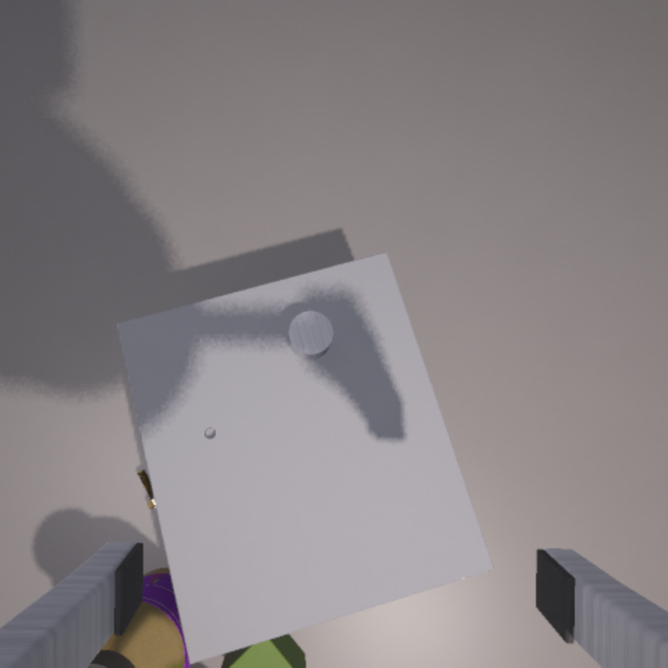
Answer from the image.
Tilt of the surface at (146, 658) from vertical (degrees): 25
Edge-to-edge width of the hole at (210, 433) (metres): 0.005
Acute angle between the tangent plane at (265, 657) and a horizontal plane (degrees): 0
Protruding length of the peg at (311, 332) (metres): 0.015
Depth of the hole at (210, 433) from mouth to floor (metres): 0.004
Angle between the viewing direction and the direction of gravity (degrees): 14
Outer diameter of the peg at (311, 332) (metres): 0.019
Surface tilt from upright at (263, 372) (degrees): 90
